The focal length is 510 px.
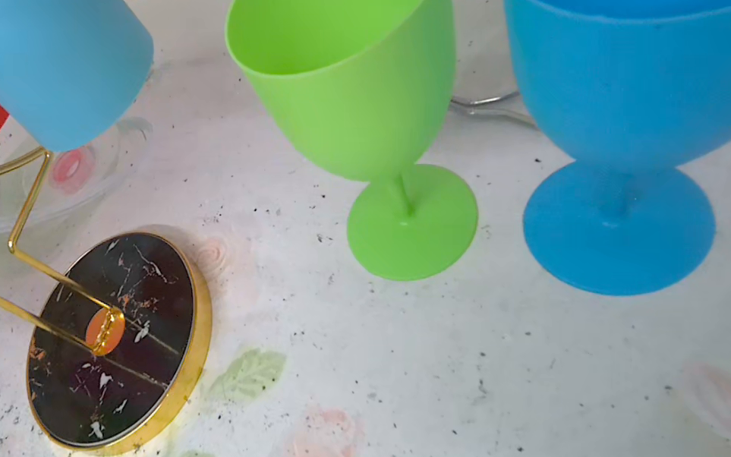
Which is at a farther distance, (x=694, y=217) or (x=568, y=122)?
(x=694, y=217)

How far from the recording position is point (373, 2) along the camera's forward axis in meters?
0.242

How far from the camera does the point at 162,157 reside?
0.426 m

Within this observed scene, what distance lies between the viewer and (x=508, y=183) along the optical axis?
330mm

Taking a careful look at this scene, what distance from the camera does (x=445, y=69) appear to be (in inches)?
8.39

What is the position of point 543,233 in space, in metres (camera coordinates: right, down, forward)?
(0.087, 0.003, 0.310)

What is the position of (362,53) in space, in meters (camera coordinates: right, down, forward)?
(-0.003, -0.052, 0.174)

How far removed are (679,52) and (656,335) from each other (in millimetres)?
156

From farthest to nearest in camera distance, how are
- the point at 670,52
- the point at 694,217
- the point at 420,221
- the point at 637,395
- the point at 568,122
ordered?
the point at 420,221 → the point at 694,217 → the point at 637,395 → the point at 568,122 → the point at 670,52

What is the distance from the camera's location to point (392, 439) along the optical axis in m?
0.277

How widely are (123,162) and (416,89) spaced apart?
13.29 inches

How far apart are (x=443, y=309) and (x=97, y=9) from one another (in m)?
0.230

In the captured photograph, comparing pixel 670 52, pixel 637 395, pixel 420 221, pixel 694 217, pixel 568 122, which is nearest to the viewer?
pixel 670 52

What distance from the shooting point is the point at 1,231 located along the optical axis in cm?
44.6

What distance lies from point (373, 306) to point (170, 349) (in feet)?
0.427

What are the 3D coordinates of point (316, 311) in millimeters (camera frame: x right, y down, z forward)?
(-32, 49, 320)

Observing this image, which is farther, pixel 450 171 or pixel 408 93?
pixel 450 171

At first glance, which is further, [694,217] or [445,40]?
[694,217]

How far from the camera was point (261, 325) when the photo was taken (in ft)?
1.065

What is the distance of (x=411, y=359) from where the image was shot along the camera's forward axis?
294 mm

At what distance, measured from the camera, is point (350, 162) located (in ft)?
0.742

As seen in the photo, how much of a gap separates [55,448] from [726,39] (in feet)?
1.276

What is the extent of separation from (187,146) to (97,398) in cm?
21.2
